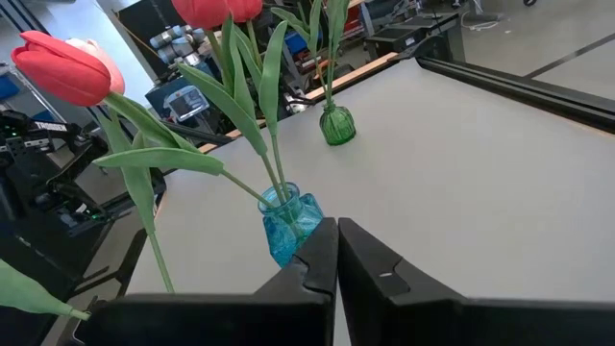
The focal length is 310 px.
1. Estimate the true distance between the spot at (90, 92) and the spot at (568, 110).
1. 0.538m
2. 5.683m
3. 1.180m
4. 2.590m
1. 0.538m
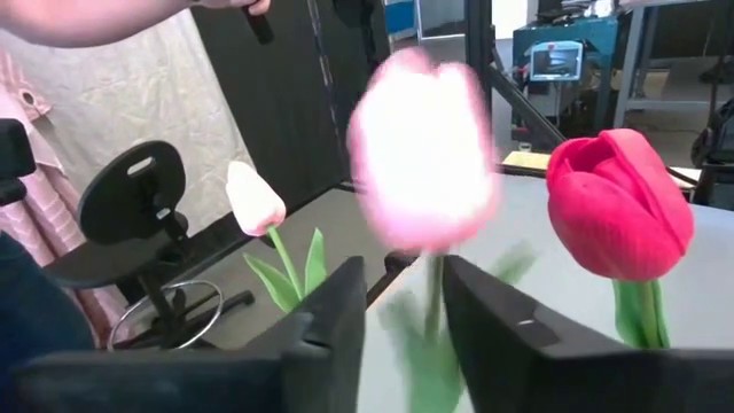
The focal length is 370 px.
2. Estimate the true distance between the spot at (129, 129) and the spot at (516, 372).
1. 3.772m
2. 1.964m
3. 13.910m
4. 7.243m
2. 1.964m
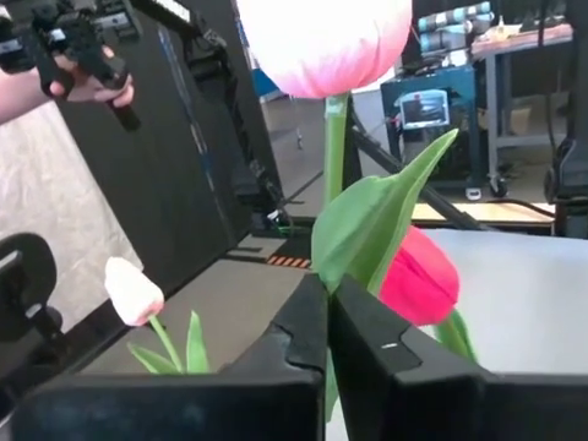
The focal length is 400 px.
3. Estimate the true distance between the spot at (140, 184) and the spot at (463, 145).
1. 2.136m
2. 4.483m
1. 2.136m
